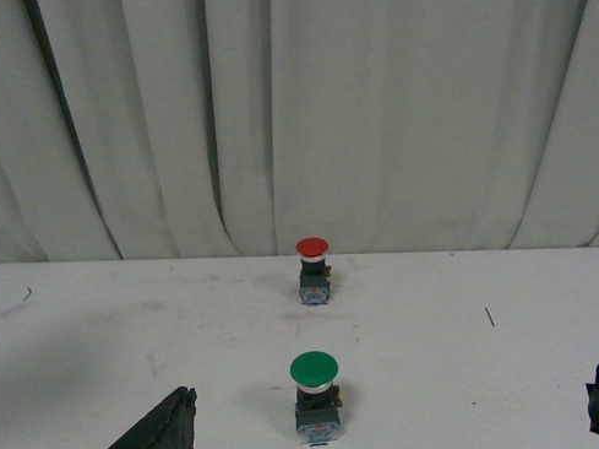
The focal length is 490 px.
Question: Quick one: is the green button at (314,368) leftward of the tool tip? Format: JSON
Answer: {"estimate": true}

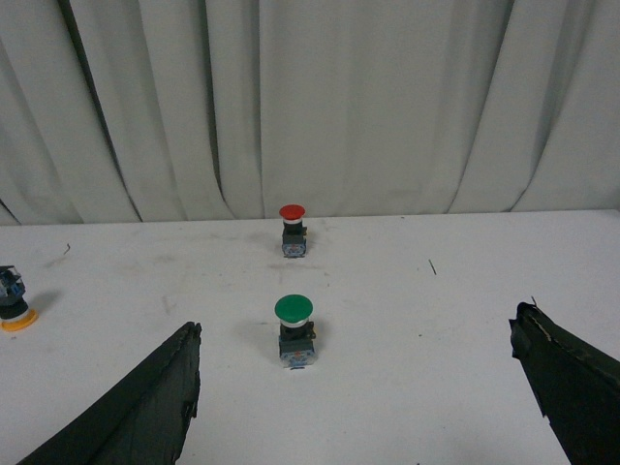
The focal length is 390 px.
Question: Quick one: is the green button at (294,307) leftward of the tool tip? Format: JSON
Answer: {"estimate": true}

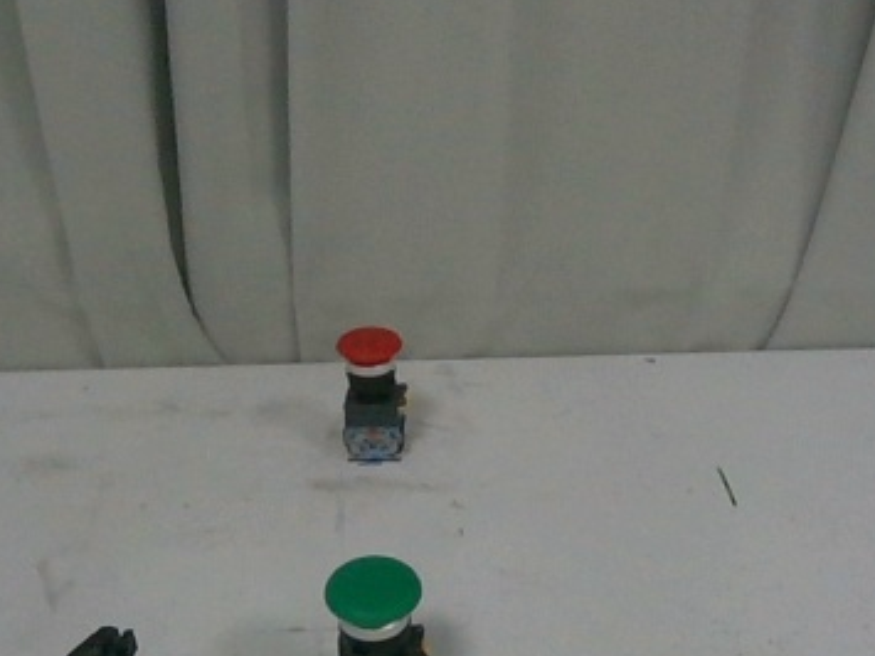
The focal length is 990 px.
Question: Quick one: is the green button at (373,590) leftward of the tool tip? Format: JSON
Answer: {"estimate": true}

